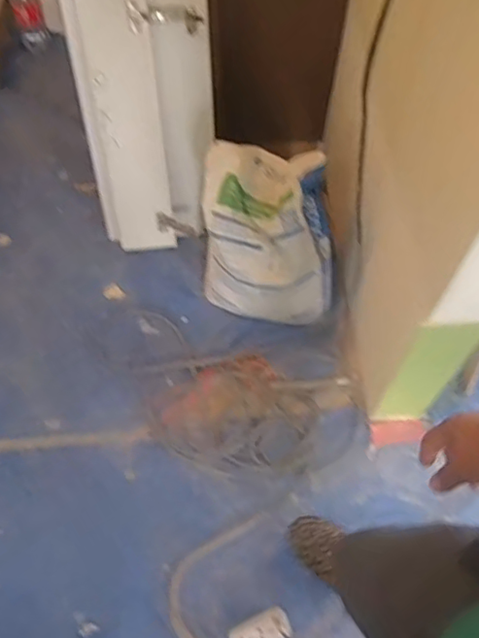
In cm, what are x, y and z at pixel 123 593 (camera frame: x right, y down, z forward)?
(-23.8, 56.7, 125.3)

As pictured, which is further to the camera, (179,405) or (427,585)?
(179,405)

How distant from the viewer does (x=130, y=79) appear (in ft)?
4.392

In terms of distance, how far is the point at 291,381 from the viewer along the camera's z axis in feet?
4.777

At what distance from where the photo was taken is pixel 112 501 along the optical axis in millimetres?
1332

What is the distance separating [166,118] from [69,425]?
775 mm

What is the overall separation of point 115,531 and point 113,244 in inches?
29.33

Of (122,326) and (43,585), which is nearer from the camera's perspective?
(43,585)

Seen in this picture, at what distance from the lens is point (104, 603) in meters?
1.243

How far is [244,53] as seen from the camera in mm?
1494

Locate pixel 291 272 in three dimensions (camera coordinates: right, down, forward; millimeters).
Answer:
(121, -108, 1345)

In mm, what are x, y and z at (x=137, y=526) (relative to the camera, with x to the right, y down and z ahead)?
(-221, 450, 1310)

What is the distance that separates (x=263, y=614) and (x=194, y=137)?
1100 mm

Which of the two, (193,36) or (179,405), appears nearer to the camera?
(193,36)

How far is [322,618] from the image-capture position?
48.04 inches

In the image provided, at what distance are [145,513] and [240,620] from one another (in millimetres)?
295

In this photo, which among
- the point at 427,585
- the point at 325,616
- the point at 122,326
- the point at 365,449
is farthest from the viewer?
the point at 122,326

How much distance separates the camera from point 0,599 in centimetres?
123.9

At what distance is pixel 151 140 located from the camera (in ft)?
4.782

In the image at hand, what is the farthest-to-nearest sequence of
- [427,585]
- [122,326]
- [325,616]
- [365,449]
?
[122,326] → [365,449] → [325,616] → [427,585]

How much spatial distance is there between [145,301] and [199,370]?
25.2cm

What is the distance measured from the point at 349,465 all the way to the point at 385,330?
0.331 meters

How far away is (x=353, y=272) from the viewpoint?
1572 mm
